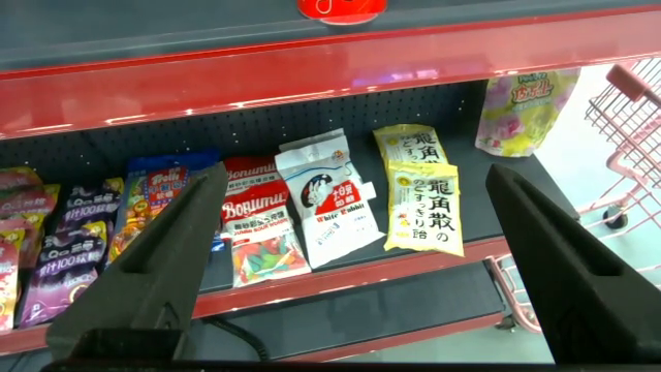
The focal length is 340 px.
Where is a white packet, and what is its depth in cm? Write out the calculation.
Pixel: (317, 171)
Opposite edges: (306, 147), (348, 252)
Size in the image = √((348 − 306)² + (252 − 147)²) = 113 px
Actual size ≈ 20.7 cm
Distance = focal length × actual size / size in the image = 340 × 20.7 / 113 = 62.3 cm
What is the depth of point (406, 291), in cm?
94.1
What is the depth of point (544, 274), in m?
0.096
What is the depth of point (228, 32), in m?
0.228
